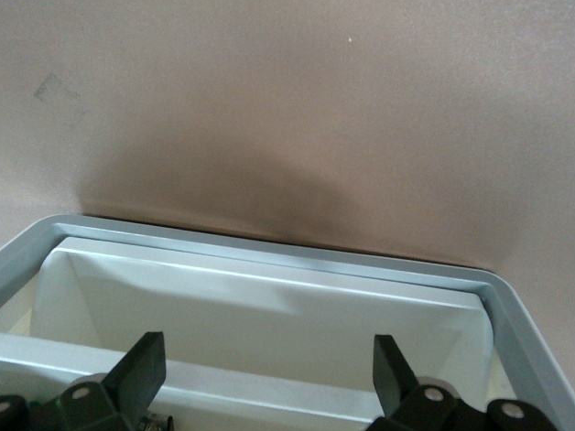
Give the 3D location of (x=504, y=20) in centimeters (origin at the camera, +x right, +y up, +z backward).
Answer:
(8.6, 7.7, -13.9)

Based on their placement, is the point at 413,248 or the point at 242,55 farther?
the point at 413,248

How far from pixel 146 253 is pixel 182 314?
0.155 feet

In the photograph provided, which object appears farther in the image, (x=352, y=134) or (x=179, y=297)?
(x=179, y=297)

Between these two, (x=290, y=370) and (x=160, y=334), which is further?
(x=290, y=370)

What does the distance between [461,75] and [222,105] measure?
4.35 inches

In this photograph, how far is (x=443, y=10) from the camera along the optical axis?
0.14 metres

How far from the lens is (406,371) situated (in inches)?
4.67

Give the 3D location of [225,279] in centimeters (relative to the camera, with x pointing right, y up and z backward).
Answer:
(-3.5, -3.7, -20.2)

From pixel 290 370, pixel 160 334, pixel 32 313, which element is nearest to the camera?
pixel 160 334

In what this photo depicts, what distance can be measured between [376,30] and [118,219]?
185mm

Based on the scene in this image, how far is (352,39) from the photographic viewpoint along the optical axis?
15.1 cm

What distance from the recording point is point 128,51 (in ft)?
0.55

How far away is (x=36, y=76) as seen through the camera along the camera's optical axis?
0.18 meters

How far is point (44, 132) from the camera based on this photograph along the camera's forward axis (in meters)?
0.20

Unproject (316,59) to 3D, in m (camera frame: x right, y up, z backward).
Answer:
(0.013, 0.070, -0.158)

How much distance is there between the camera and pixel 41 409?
0.341 ft

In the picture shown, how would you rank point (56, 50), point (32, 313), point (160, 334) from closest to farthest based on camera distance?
point (160, 334) < point (56, 50) < point (32, 313)

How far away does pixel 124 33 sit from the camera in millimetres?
164

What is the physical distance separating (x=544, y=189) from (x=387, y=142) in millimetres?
83

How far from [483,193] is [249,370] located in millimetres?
188

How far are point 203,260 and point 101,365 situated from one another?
0.07m

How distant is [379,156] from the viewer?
7.05 inches
